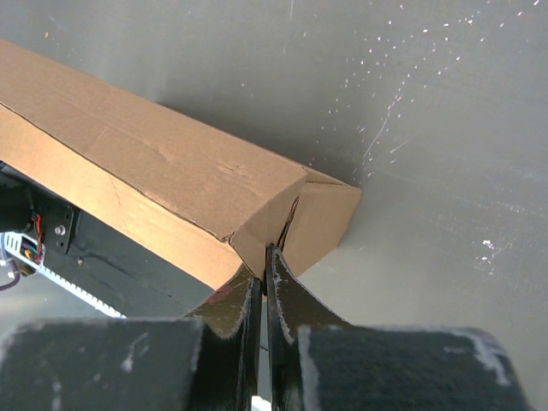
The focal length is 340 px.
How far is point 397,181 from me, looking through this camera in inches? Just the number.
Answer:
11.7
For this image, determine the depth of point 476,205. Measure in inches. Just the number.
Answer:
10.8
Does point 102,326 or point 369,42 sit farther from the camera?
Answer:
point 369,42
